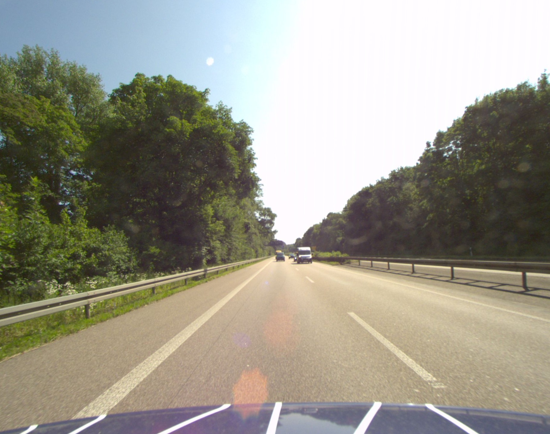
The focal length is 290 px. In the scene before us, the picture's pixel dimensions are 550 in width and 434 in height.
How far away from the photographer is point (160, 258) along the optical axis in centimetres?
1525

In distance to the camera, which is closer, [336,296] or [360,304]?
[360,304]

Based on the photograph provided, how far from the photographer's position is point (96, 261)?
10.4 metres

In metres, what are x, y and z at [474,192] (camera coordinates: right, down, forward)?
(25.73, -3.03, 38.17)

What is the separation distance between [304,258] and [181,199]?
84.9 ft

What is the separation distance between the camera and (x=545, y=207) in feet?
85.4

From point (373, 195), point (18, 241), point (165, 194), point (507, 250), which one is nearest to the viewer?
point (18, 241)

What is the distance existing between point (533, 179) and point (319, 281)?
2738cm

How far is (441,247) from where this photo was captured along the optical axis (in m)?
44.2

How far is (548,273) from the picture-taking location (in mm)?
8062

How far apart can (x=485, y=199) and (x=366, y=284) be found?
3550 centimetres

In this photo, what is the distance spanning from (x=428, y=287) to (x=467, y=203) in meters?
35.6

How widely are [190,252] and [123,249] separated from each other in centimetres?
870

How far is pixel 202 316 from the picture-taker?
785 cm

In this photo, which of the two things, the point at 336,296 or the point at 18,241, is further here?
the point at 336,296

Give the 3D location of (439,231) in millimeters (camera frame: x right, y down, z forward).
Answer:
(24738, 2416, 43938)

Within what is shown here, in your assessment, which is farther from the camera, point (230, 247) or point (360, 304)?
point (230, 247)

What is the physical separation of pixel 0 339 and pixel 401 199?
204ft

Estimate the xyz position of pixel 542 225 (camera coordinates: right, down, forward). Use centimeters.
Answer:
(2408, 88, 2615)

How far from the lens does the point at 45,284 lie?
815 centimetres

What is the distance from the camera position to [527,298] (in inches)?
329

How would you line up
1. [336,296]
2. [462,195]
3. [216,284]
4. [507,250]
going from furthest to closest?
[462,195], [507,250], [216,284], [336,296]

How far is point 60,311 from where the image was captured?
632cm
